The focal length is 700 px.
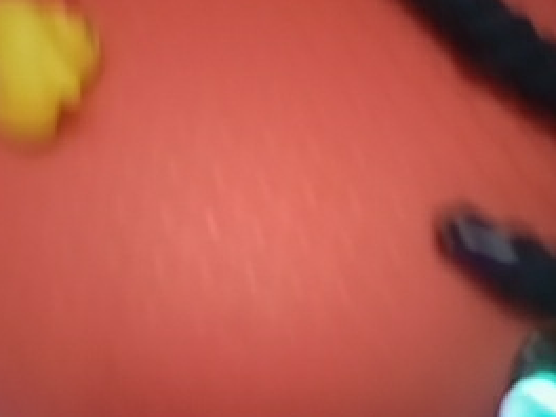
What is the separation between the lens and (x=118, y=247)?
0.172m

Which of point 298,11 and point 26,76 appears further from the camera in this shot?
point 298,11

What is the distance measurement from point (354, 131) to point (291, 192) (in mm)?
23

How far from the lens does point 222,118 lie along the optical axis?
0.588ft

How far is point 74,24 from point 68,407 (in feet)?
0.301

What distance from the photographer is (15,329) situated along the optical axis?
16.7 cm

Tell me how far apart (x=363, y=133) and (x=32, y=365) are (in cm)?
10.1

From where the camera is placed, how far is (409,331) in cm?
17.5

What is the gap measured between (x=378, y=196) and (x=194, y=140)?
0.049 metres

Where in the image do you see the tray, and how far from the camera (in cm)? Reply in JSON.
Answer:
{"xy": [249, 260], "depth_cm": 17.4}

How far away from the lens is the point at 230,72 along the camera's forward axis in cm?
18.1

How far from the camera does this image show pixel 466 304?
17.7 cm

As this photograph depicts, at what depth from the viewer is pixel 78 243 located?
0.172 meters

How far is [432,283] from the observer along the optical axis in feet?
0.581

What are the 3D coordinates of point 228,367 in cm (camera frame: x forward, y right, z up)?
(17.0, -1.2, -3.9)

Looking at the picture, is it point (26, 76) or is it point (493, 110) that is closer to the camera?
point (26, 76)

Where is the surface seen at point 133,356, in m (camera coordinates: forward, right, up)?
(0.169, -0.035, -0.036)

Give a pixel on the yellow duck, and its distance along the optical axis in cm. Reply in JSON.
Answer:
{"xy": [30, 57], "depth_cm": 15.5}
